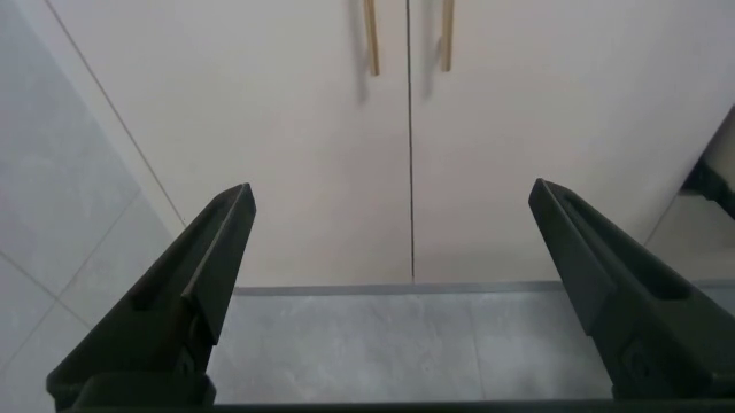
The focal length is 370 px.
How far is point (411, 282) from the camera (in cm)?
78.3
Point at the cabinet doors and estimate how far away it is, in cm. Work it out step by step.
Location: (518, 137)
Opposite edges: (414, 141), (708, 141)
Apparent size = 708 - 414 = 294 px
Physical size ≈ 40.5 cm
Distance = focal length * physical size / apparent size = 370 * 40.5 / 294 = 51.0 cm
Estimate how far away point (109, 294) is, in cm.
55.9
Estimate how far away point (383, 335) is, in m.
0.836
